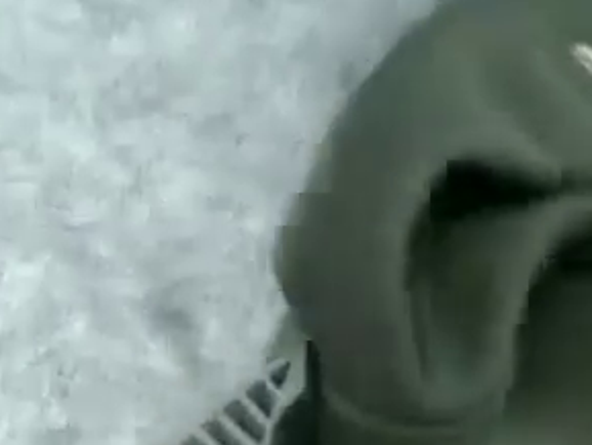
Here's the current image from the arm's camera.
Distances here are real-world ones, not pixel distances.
point [328, 11] ↔ point [242, 361] distance ... 6.2 centimeters
point [236, 267] camera distance ... 15.9 centimeters
Euclidean point [236, 267]–point [5, 292] ... 3.8 centimeters
